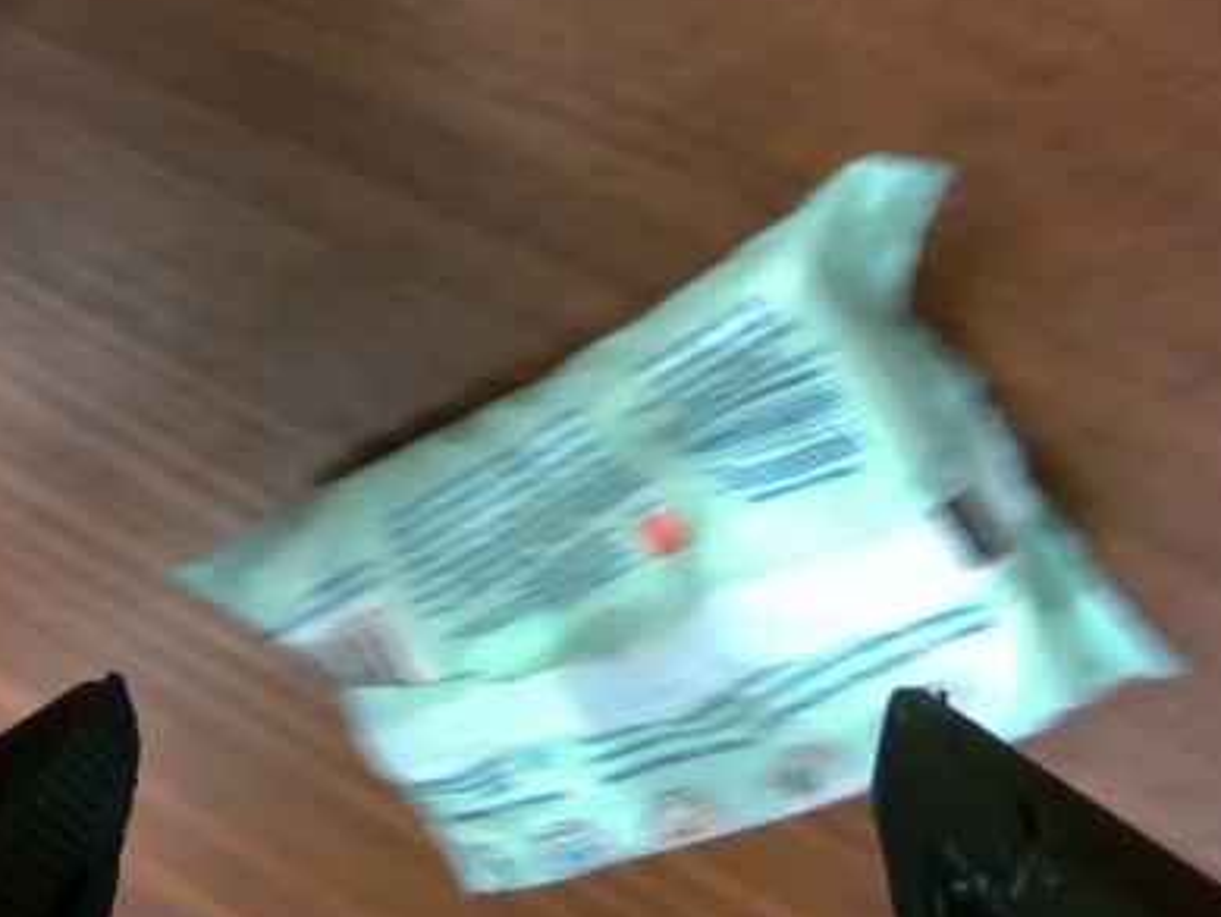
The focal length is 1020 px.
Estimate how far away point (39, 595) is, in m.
0.218
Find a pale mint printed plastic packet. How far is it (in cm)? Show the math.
Location: (623, 595)
Edges: (357, 722), (1003, 421)
Span in pixels = sqrt((1003 - 357)**2 + (722 - 421)**2) = 713 px
Real span ~ 10.0 cm
Depth = focal length * real span / span in pixels = 1020 * 10.0 / 713 = 14.3 cm
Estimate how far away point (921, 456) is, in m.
0.117
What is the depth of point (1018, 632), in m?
0.124
